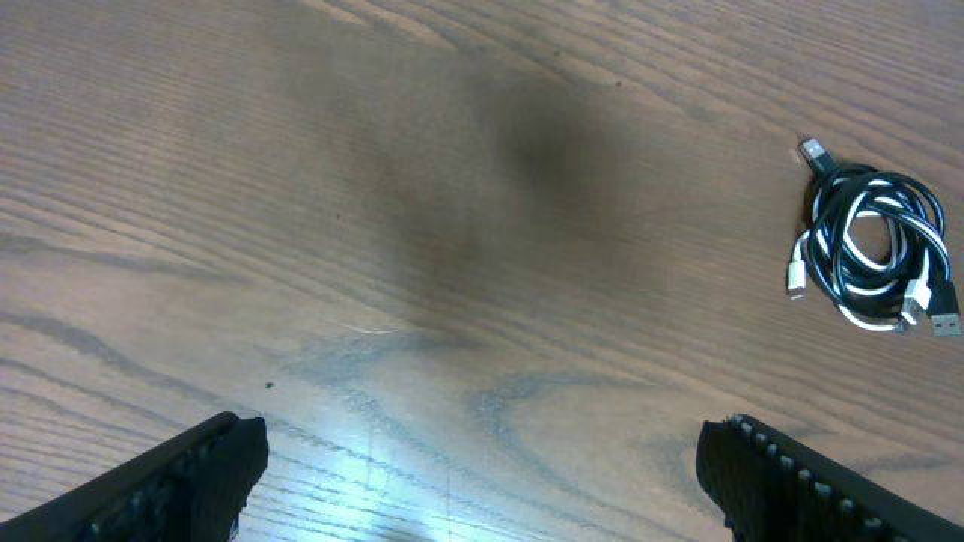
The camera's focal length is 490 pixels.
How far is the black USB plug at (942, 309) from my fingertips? Roughly 13.2 inches.
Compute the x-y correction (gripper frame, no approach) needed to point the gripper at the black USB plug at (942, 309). Right by 10.7 inches and down by 3.0 inches.
